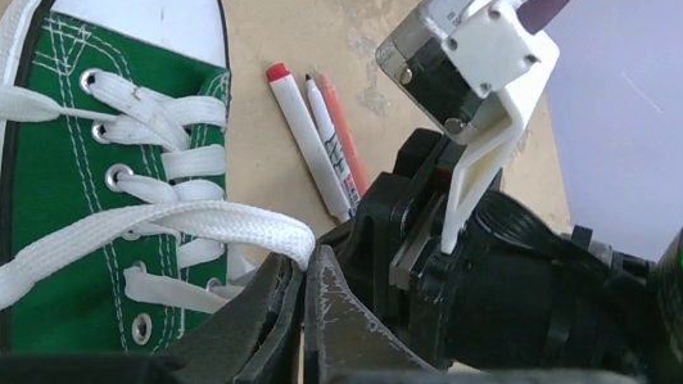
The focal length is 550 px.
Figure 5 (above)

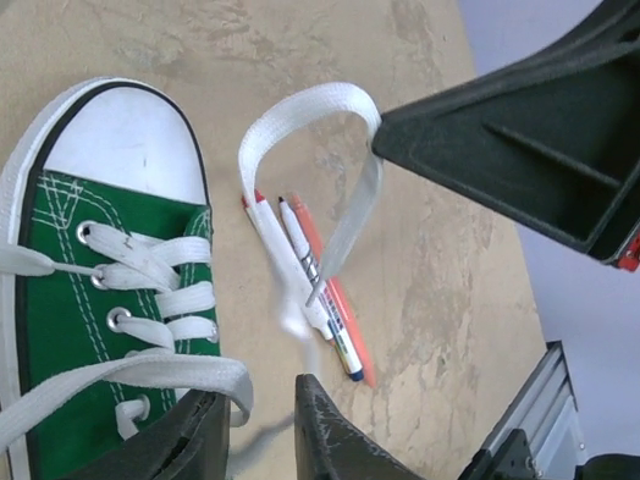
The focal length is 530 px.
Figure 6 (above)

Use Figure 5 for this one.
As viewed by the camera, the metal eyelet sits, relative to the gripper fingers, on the left.
